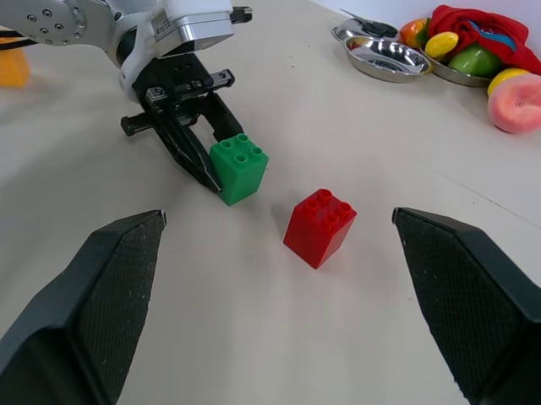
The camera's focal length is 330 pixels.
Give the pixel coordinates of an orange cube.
(13, 59)

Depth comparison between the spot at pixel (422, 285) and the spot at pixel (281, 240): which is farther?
the spot at pixel (281, 240)

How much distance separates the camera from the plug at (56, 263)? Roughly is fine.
not found

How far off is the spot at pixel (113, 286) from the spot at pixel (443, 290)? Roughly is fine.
7 cm

